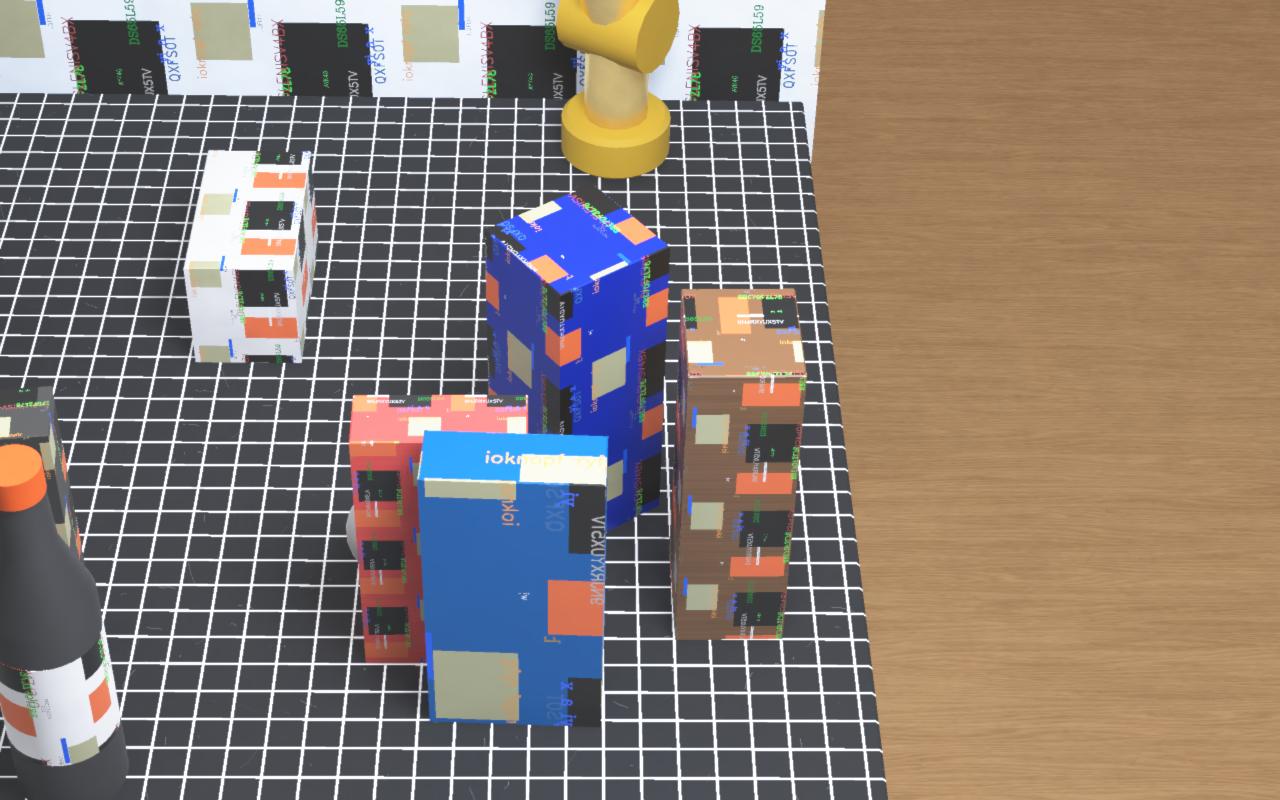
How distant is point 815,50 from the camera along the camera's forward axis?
70.12 inches

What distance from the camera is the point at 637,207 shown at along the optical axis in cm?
170.5

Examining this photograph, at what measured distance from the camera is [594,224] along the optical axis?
135.0cm

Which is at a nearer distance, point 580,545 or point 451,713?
point 580,545

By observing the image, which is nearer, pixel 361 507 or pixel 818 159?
pixel 361 507

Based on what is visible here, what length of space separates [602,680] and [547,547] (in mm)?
132

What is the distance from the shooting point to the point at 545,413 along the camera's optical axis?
1.374m

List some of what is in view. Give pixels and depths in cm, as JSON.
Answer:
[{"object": "bottle", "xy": [52, 650], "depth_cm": 119.7}]

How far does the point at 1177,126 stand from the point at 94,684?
98.50 inches

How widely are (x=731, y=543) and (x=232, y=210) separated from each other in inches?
17.40

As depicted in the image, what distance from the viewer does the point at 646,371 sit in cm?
138.7

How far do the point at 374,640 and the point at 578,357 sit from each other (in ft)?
0.659

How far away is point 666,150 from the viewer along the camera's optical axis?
174.0cm

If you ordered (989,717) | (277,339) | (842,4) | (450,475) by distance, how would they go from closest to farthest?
(450,475) < (277,339) < (989,717) < (842,4)

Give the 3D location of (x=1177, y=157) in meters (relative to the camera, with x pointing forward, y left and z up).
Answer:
(3.369, -0.769, 0.347)

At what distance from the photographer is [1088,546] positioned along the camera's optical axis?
2.772 metres

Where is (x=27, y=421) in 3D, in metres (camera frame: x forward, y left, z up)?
(1.250, 0.325, -0.011)

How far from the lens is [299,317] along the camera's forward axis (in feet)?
5.089
